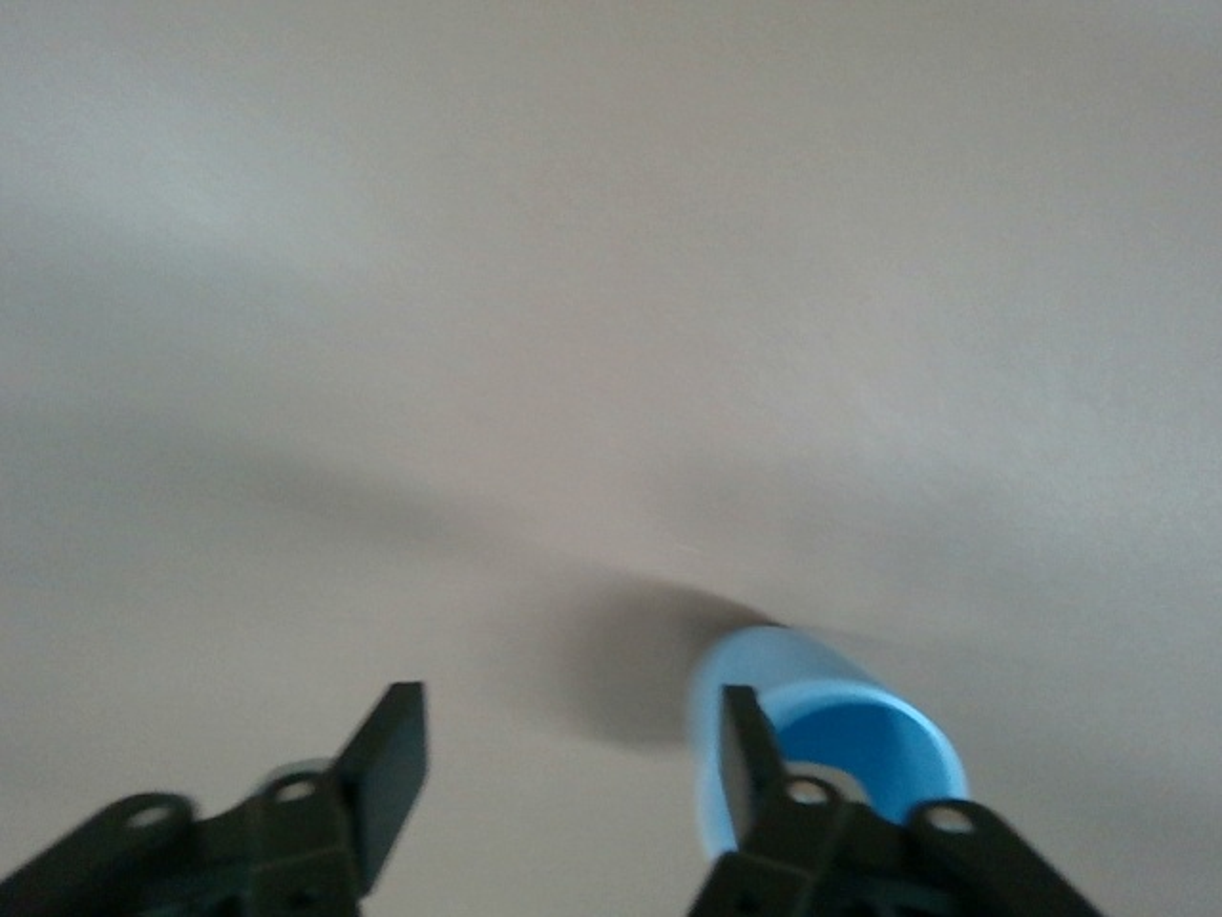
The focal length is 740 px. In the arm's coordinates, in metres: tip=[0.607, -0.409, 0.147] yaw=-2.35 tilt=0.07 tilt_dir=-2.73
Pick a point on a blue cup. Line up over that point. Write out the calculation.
Blue cup: at (825, 734)
Spot straight below the gripper: (568, 579)
Gap right in the image ≈ 0.092 m
Gap up in the image ≈ -0.047 m
Image right, in the arm's axes = (cos(yaw), sin(yaw)) = (cos(-2.35), sin(-2.35)) = (-0.703, -0.711)
Image up, in the arm's axes = (-sin(yaw), cos(yaw)) = (0.711, -0.703)
Move = gap right × image right + gap up × image up = 0.092 × (-0.703, -0.711) + (-0.047) × (0.711, -0.703) = (-0.098, -0.032) m
Target = tip + move = (0.607, -0.409) + (-0.098, -0.032) = (0.509, -0.441) m
Length of the move = √((-0.098)² + (-0.032)²) = 0.103 m
Already lined up (within 0.02 m)? 0.103 ≥ 0.02, so no
